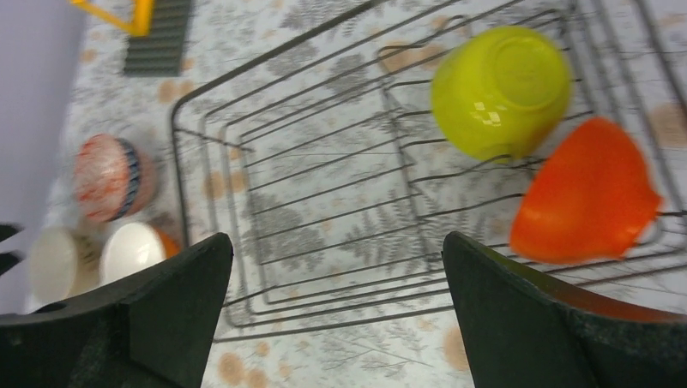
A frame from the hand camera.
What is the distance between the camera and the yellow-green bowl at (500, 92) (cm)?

Somewhere near 27 centimeters.

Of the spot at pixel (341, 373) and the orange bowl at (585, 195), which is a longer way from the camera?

I'd go with the spot at pixel (341, 373).

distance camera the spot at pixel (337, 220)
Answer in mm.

Maybe 425 millimeters.

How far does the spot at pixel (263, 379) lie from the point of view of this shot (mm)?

Roughly 442 millimeters.

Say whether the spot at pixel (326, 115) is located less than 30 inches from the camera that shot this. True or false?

true

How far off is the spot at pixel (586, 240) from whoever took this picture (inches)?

Around 9 inches.

